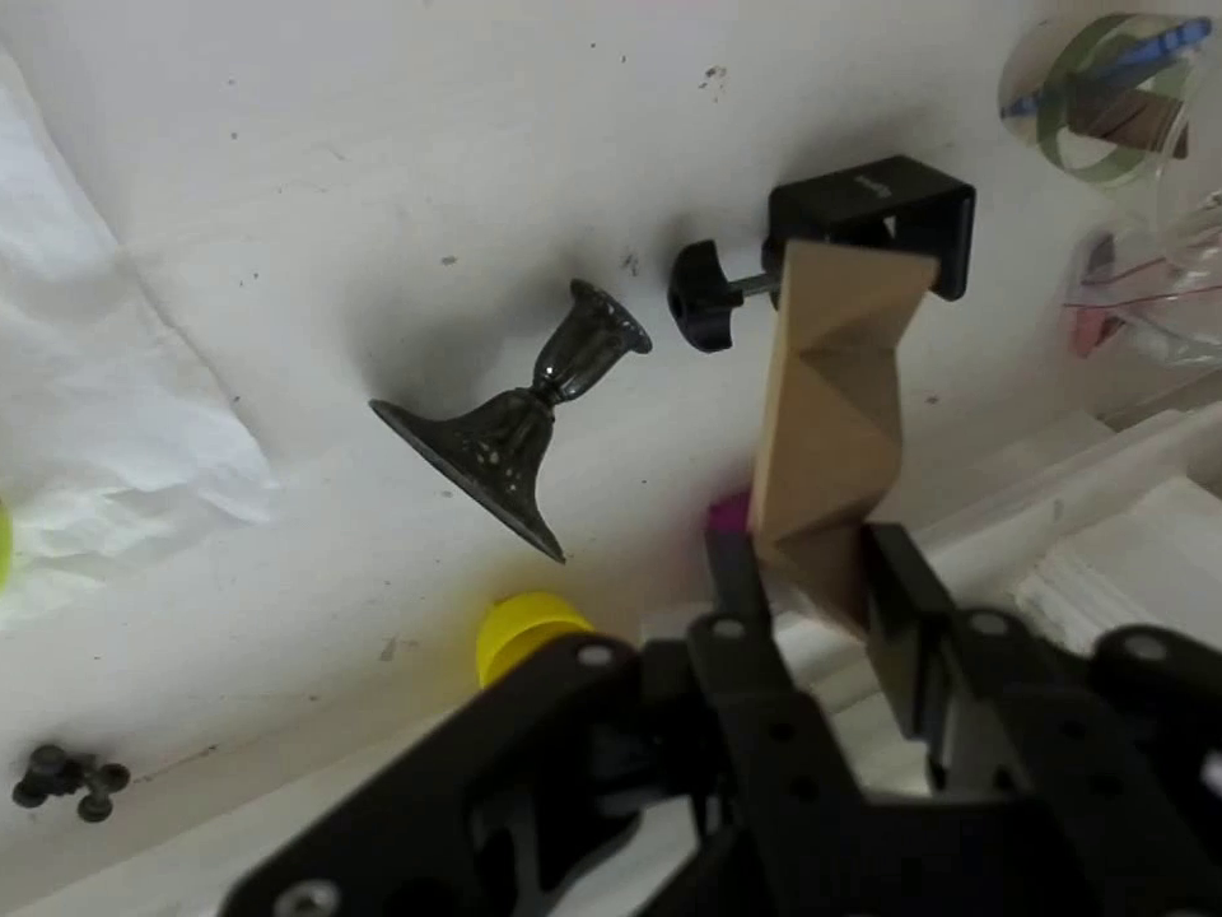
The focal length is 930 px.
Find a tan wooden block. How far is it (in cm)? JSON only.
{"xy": [834, 408], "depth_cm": 15.6}
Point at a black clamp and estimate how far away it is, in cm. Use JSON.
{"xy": [873, 204], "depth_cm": 37.3}
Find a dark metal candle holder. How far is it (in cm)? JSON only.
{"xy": [509, 438], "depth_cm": 35.3}
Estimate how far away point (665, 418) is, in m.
0.44
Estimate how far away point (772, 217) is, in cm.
40.0
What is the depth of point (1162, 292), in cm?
44.1
